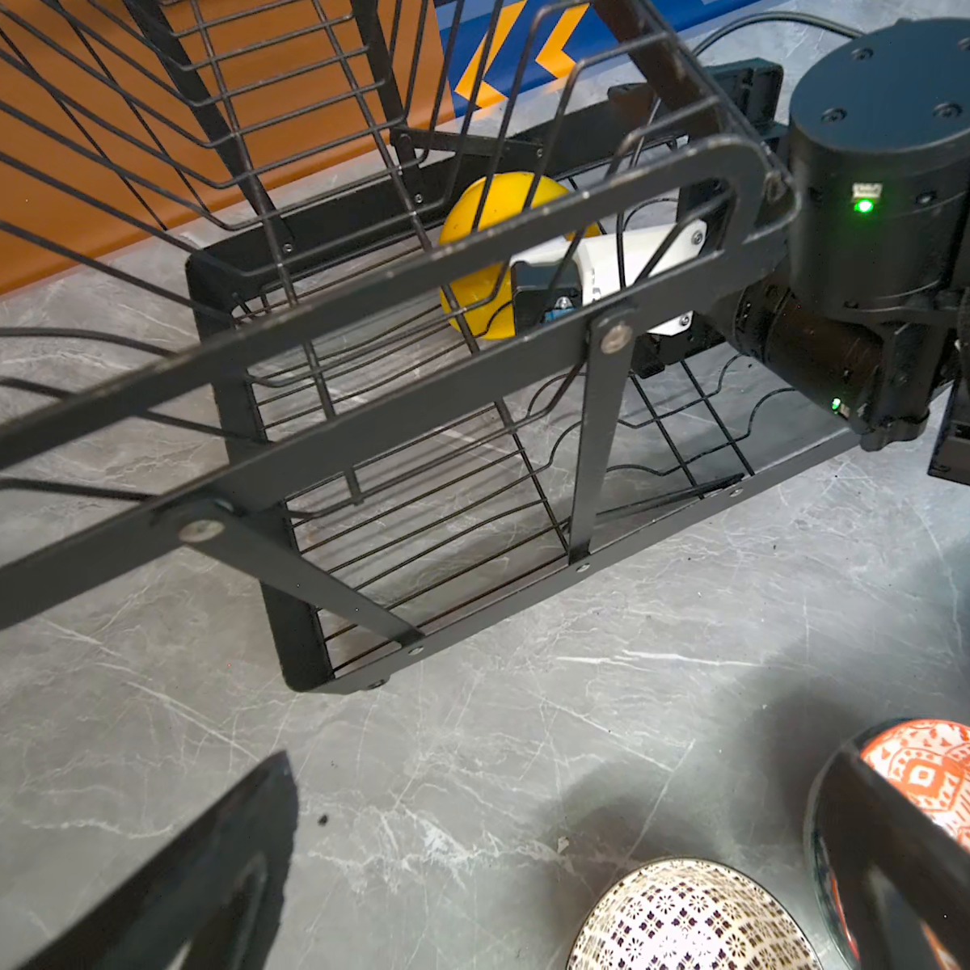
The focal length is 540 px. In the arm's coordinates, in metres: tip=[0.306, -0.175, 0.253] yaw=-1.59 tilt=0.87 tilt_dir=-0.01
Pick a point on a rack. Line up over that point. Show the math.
Rack: pixel (530, 482)
Where the gripper would land: (560, 745)
Error right in the image ≈ -0.020 m
Error up in the image ≈ 0.151 m
Image right, in the arm's axes = (cos(yaw), sin(yaw)) = (cos(-1.59), sin(-1.59)) = (-0.019, -1.000)
Image up, in the arm's axes = (-sin(yaw), cos(yaw)) = (1.000, -0.019)
Move = error right · image right + error up · image up = -0.020 · (-0.019, -1.000) + 0.151 · (1.000, -0.019) = (0.151, 0.017) m
Goal = tip + move = (0.306, -0.175) + (0.151, 0.017) = (0.457, -0.158) m
Distance to move = √(0.151² + 0.017²) = 0.152 m
Lined up to begin with (within 0.02 m)? 0.152 ≥ 0.02, so no
